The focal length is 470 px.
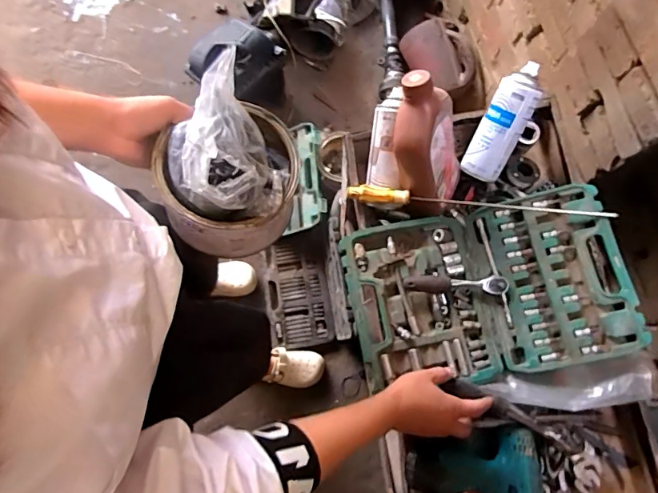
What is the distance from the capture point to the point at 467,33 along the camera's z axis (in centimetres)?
151.0

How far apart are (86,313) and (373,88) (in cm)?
151.1

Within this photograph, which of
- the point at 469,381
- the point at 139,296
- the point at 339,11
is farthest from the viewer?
the point at 339,11

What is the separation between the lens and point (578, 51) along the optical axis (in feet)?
2.771

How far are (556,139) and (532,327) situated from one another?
329 millimetres

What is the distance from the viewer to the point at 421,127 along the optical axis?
2.158 feet

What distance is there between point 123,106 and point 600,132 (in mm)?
799

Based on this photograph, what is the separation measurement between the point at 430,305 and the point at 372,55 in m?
1.232

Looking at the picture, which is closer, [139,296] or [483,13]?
[139,296]

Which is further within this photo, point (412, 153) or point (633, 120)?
point (633, 120)

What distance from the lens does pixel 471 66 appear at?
5.009 feet

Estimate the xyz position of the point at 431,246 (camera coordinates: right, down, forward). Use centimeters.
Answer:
(15.9, 0.1, 72.1)

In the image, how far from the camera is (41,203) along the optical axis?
0.950 feet

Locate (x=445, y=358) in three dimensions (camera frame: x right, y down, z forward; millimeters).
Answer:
(167, 160, 669)

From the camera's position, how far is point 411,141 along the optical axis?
2.187 feet

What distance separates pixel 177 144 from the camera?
1.578ft

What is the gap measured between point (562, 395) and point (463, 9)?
1.328 meters

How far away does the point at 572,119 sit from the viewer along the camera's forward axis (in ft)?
2.971

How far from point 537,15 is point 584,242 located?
74.1cm

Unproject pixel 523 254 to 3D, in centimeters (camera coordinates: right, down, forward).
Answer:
(29.2, 1.1, 70.2)

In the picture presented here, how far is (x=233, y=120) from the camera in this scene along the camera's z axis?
0.461m

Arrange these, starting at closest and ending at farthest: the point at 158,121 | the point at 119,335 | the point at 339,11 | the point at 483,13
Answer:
the point at 119,335
the point at 158,121
the point at 483,13
the point at 339,11

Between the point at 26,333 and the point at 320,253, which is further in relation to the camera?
the point at 320,253
